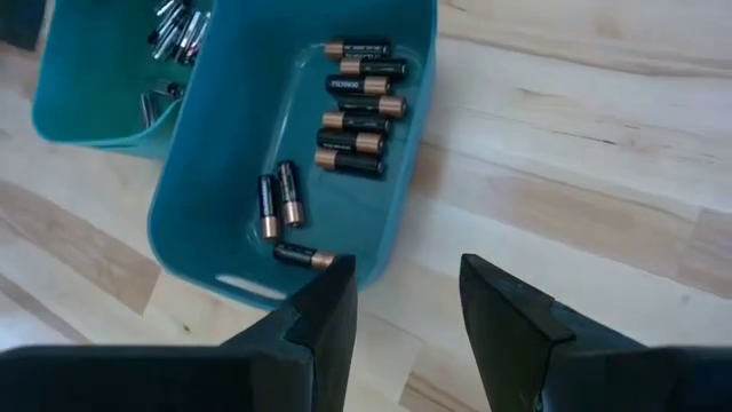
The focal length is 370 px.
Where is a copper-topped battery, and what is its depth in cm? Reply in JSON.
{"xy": [382, 104], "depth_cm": 25.4}
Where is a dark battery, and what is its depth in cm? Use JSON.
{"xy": [341, 85], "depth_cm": 26.7}
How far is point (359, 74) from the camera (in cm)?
26.7
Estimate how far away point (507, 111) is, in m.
0.24
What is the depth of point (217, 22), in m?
0.24
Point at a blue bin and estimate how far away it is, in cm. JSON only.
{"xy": [257, 98], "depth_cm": 27.9}
